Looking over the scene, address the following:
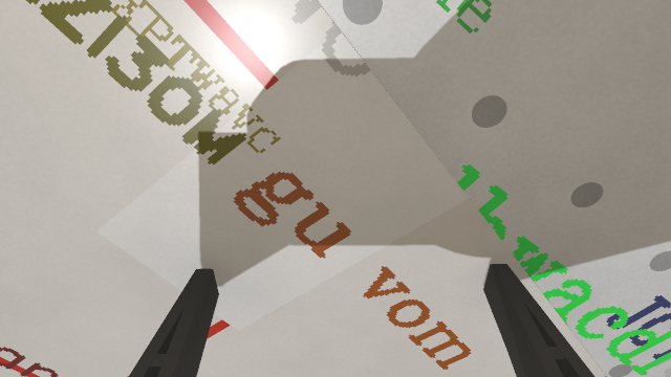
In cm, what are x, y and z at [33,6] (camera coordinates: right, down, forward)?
(-5.4, -3.2, 7.7)

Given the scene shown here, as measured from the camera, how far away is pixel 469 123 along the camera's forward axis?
0.292 ft

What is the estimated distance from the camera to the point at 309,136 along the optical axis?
0.091 m

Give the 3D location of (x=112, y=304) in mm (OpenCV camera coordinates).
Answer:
(-62, 32, 120)

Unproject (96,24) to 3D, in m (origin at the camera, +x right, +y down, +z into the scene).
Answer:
(-0.043, -0.030, 0.078)

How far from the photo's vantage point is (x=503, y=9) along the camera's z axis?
7.7cm

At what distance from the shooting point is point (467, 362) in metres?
0.134

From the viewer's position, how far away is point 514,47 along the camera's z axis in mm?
81

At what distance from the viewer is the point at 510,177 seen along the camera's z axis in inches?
3.80

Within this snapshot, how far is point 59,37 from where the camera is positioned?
0.079 m

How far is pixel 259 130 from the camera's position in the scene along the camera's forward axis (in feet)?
0.295

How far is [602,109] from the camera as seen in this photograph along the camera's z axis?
0.286ft
